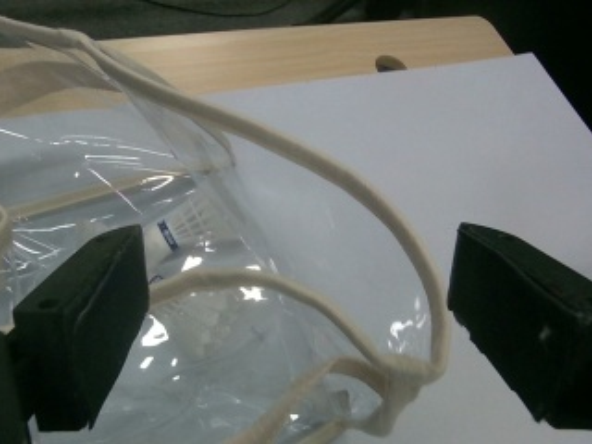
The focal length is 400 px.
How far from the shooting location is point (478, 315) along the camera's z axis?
0.298 ft

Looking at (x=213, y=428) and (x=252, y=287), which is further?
(x=252, y=287)

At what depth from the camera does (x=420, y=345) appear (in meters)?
0.37

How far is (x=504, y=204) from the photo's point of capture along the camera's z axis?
47.8 cm

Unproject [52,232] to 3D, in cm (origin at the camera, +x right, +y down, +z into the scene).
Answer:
(-18.7, 0.8, 29.2)

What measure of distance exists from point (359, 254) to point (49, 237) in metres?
0.27

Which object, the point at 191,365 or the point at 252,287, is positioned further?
the point at 252,287

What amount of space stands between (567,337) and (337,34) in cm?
53.6

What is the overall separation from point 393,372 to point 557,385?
0.06 metres

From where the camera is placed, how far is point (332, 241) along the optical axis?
0.38 meters

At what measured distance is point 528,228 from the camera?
0.48 meters

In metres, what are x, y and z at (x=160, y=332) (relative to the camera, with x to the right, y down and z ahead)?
(-0.103, 0.083, 0.294)

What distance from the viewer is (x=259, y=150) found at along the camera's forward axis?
39.3 cm

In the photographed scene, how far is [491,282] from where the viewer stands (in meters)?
0.09

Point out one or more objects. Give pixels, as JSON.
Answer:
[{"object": "cream cord handle", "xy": [385, 217]}]

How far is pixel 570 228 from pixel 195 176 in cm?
43.9

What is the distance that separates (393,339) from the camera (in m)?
0.36
